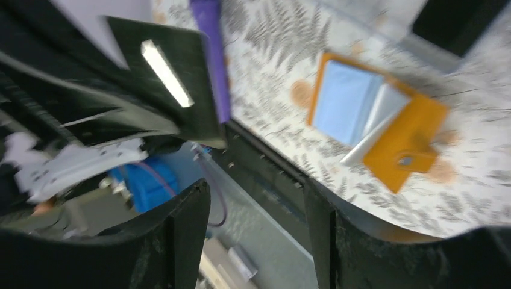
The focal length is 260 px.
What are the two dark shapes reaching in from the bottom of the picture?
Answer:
The gripper's fingers
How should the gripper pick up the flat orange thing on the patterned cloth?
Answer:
Grip it lightly by one edge and lift it slowly so it doesn't bend or drag the cloth.
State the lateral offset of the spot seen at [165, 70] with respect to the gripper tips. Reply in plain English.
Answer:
About 5.0 cm to the left.
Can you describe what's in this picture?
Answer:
A blurry, tilted view past two dark gripper fingers shows a floral-patterned cloth with a flat orange and pale blue item on it, next to a cluttered area with dark and blue objects.
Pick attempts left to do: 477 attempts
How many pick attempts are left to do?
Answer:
There are 477 pick attempts left to do.
